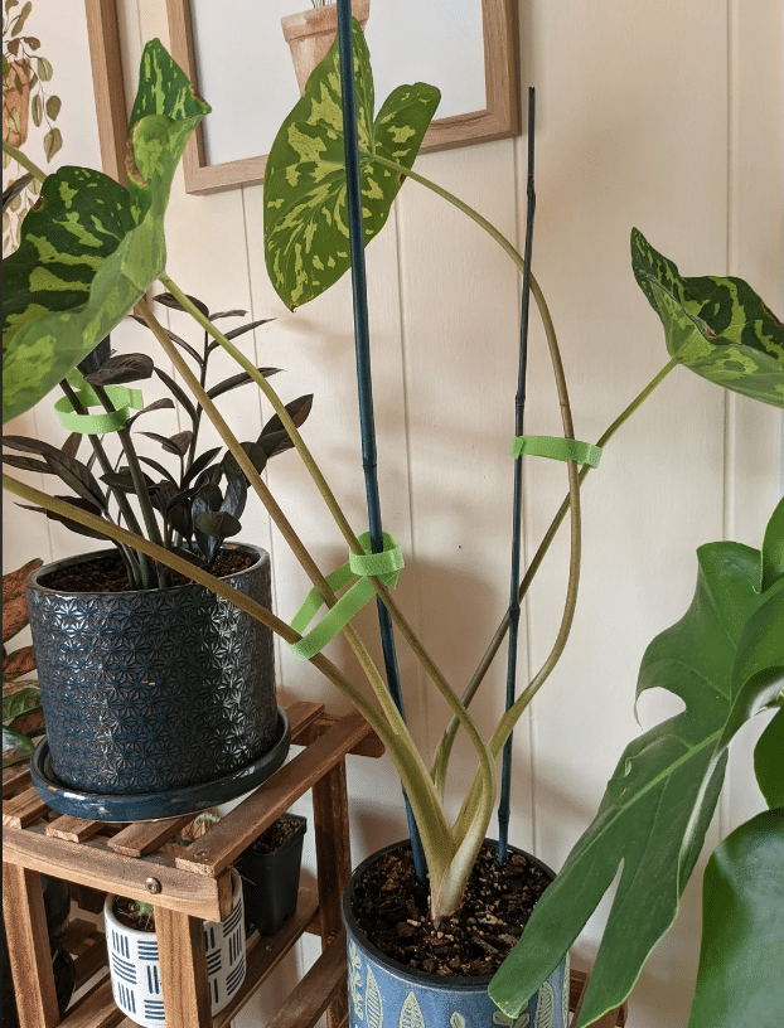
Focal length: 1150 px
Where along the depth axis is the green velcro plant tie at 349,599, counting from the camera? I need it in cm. 65.1 cm
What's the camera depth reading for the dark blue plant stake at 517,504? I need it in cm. 74.4 cm
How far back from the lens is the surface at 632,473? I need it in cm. 81.0 cm
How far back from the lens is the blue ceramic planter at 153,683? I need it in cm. 70.9 cm
